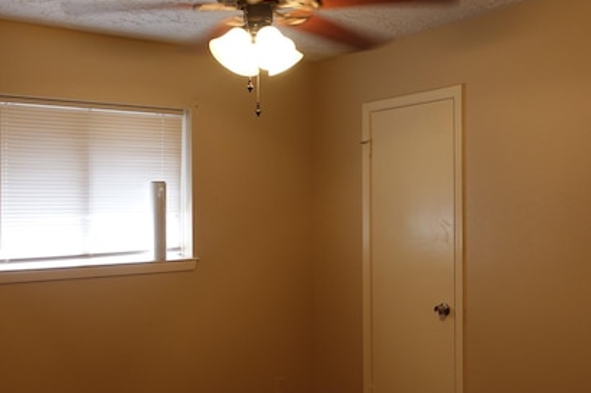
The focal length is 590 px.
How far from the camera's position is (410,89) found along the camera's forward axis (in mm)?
3377

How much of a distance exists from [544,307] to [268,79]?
208 centimetres

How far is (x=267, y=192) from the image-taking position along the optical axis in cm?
376

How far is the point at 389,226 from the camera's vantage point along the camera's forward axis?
3482 mm

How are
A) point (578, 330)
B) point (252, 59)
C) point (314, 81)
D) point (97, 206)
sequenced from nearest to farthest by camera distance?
point (252, 59)
point (578, 330)
point (97, 206)
point (314, 81)

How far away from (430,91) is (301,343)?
182 cm

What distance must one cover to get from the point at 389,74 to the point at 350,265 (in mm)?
1186

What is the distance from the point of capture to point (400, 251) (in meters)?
3.42

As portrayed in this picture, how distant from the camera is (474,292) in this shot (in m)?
3.06

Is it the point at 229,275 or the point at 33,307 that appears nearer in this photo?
the point at 33,307

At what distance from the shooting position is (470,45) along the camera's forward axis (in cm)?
310

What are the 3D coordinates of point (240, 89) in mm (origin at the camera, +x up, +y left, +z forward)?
(662, 349, 3631)

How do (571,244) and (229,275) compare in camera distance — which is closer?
(571,244)

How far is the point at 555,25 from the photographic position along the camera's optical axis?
276cm

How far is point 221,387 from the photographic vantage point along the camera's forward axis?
139 inches

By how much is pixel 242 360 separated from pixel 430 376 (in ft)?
3.68

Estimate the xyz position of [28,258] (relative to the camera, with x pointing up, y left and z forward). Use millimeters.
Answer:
(-325, 1401, 2948)

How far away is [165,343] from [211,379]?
1.31ft

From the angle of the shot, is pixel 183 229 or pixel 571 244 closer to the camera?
pixel 571 244

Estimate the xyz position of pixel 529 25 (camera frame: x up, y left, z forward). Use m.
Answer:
(0.79, -1.08, 2.85)

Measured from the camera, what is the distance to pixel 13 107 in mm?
2882

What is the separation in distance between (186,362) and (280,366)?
27.4 inches

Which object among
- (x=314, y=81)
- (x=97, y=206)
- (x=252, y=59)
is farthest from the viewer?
(x=314, y=81)
